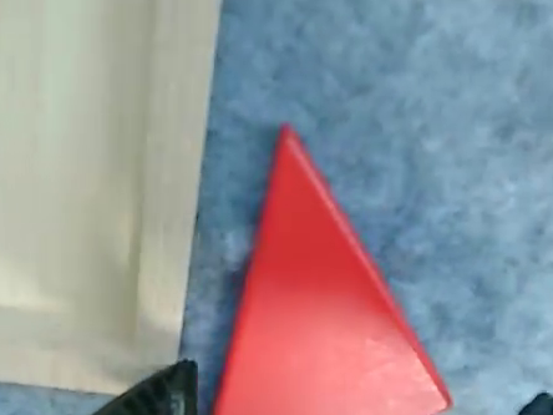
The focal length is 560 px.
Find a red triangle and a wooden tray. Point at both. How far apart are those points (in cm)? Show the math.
Red triangle: pixel (330, 373), depth ≈ 11.6 cm
Wooden tray: pixel (11, 153), depth ≈ 10.5 cm
Offset across the image ≈ 7.5 cm
Depth offset = 11.6 − 10.5 = 1.1 cm
Straight-line distance = √(offset across the image² + depth offset²) = √(7.5² + 1.1²) = 7.6 cm
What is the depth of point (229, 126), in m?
0.103
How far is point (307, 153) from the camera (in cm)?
10.1
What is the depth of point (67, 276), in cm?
11.6
